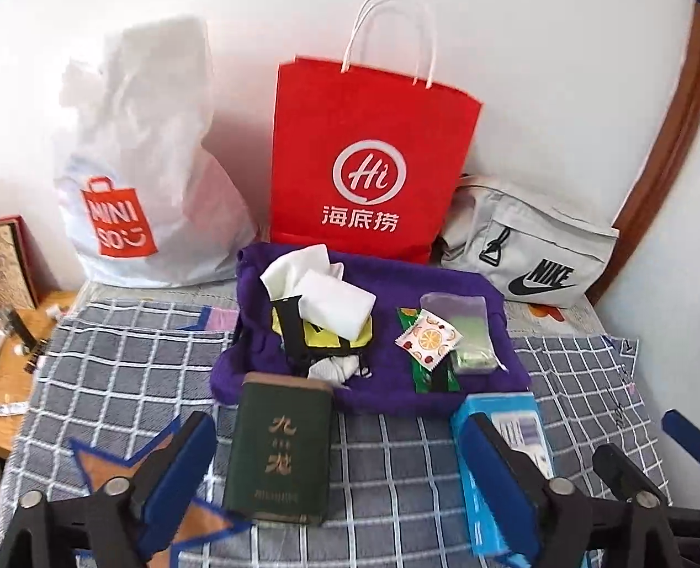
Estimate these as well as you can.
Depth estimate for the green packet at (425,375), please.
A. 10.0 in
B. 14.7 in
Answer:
B
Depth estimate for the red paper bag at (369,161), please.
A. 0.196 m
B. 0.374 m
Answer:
B
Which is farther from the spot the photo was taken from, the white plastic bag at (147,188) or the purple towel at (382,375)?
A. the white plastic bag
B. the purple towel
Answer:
B
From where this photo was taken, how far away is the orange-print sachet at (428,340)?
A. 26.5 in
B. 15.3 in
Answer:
B
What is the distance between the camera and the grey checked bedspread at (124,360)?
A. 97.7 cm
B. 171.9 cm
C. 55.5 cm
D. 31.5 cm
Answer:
D
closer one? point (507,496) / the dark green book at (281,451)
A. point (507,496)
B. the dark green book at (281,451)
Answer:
A
